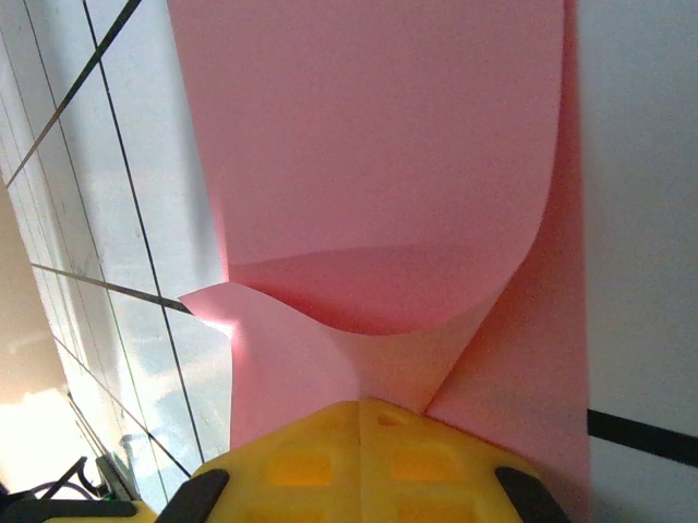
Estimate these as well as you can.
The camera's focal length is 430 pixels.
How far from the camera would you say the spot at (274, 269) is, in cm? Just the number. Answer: 10.8
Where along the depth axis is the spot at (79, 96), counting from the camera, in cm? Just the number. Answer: 19.9
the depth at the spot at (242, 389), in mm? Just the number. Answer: 136
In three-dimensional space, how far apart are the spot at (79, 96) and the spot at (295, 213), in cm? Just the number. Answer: 16.8
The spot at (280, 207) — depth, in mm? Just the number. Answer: 99
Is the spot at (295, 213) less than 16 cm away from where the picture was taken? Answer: yes
